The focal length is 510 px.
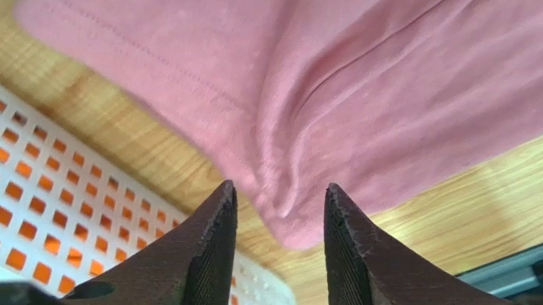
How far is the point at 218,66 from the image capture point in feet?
0.734

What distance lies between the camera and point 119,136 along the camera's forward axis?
258 millimetres

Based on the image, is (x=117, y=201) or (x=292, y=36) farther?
(x=117, y=201)

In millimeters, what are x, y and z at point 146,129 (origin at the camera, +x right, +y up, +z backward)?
(-62, 12, -254)

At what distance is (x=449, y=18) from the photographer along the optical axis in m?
0.204

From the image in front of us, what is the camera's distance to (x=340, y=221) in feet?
0.358

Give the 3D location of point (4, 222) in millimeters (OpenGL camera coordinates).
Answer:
(-96, -25, -184)

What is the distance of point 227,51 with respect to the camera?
0.218m

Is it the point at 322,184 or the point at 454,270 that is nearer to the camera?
the point at 322,184

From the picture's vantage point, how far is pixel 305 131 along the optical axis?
0.812 feet

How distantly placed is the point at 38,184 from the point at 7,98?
0.047m

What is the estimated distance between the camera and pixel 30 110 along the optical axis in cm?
23.3

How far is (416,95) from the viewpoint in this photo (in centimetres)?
23.1

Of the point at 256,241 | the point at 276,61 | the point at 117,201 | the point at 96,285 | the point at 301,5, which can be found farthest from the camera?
the point at 256,241

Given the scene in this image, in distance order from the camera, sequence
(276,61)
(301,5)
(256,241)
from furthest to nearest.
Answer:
(256,241) → (276,61) → (301,5)

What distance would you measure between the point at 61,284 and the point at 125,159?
0.093m

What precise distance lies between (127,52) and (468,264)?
0.245 m

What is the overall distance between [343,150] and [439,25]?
79 millimetres

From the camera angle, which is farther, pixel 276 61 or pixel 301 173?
pixel 301 173

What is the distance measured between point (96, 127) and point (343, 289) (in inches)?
7.76

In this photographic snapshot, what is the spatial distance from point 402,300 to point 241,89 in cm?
17.5

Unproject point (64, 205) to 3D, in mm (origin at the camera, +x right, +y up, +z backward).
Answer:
(-86, -22, -213)

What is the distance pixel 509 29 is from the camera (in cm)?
20.7
